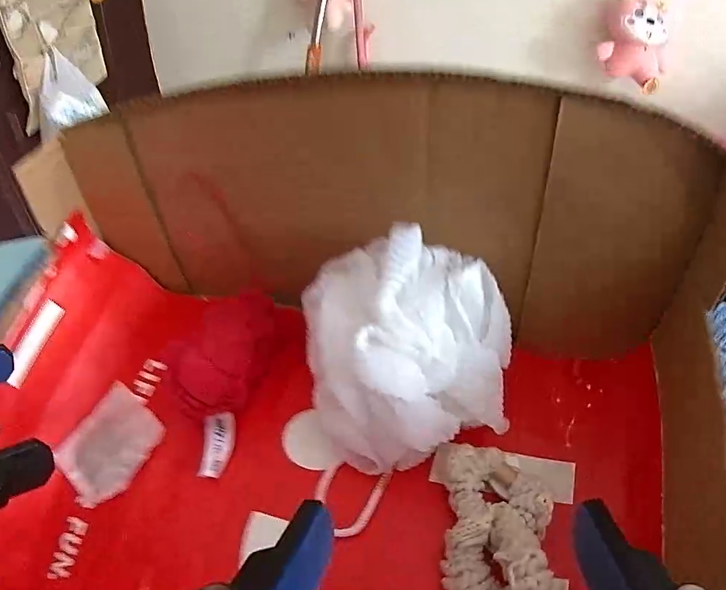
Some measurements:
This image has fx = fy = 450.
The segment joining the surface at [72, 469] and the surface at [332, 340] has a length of 16.9 cm.
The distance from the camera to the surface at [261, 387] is 22.5 cm.
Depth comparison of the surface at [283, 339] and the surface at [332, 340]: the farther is the surface at [283, 339].
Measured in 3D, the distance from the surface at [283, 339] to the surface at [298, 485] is 8.6 cm.
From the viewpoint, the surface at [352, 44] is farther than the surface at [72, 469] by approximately 83.9 cm.
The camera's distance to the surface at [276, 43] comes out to 114.2 cm.
